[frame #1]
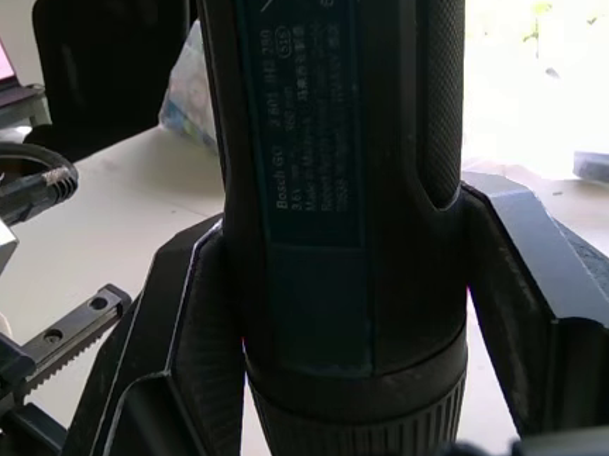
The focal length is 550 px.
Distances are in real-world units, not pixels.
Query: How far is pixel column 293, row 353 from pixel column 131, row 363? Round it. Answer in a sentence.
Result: The estimated distance from pixel column 131, row 363 to pixel column 293, row 353 is 3 cm.
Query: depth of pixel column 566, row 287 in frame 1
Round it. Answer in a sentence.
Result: The camera depth at pixel column 566, row 287 in frame 1 is 6 cm.
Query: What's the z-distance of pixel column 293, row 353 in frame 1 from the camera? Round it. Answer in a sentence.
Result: The range from the camera to pixel column 293, row 353 in frame 1 is 8 cm.
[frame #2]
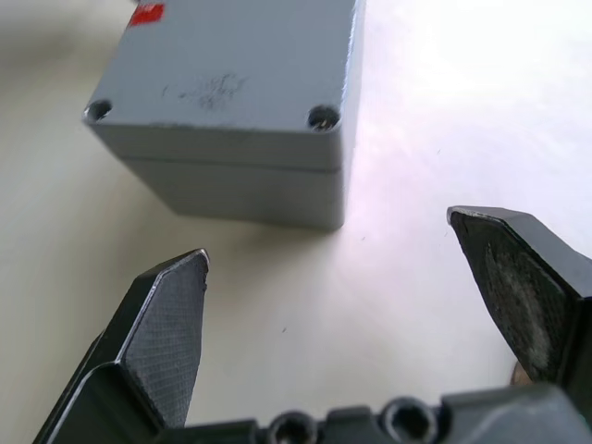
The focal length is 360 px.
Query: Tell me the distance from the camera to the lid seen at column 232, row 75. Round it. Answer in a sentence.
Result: Seen from the camera, the lid seen at column 232, row 75 lies at a depth of 10 cm.
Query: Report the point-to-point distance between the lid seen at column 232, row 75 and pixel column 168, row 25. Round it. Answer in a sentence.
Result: The segment joining the lid seen at column 232, row 75 and pixel column 168, row 25 has a length of 3 cm.
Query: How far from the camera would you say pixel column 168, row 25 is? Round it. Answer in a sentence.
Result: The depth of pixel column 168, row 25 is 11 cm.
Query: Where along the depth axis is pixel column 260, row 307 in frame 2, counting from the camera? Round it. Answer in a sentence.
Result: Pixel column 260, row 307 in frame 2 has a depth from the camera of 13 cm.
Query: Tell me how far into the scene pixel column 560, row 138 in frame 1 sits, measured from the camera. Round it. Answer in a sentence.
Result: The distance from the camera to pixel column 560, row 138 in frame 1 is 43 cm.
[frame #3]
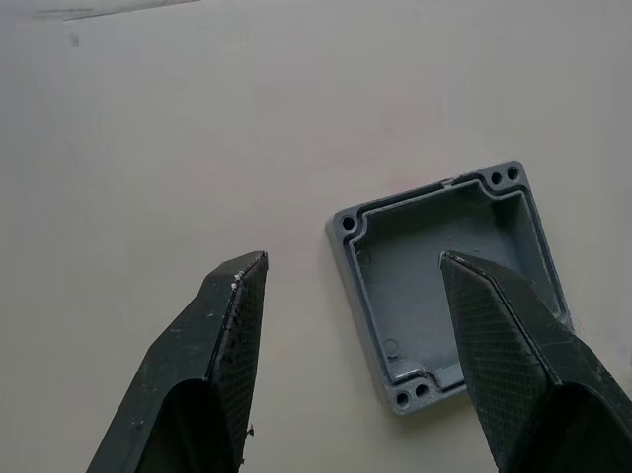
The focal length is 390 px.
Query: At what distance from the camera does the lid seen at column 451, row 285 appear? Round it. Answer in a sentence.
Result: Judging by eye, the lid seen at column 451, row 285 is 10 cm from the camera.
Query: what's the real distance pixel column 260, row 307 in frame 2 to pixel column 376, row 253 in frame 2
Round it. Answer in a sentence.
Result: A string stretched from pixel column 260, row 307 in frame 2 to pixel column 376, row 253 in frame 2 would measure 5 cm.
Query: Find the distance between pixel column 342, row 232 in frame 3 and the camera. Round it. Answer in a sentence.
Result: Pixel column 342, row 232 in frame 3 sits 14 cm from the camera.
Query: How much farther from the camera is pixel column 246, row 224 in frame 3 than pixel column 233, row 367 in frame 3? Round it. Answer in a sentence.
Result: With pixel column 233, row 367 in frame 3 set to zero depth, pixel column 246, row 224 in frame 3 sits at 8 cm.
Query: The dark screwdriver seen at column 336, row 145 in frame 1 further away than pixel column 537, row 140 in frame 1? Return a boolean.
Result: False
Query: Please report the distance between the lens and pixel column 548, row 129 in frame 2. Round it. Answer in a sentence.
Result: From where the picture was taken, pixel column 548, row 129 in frame 2 is about 15 cm away.
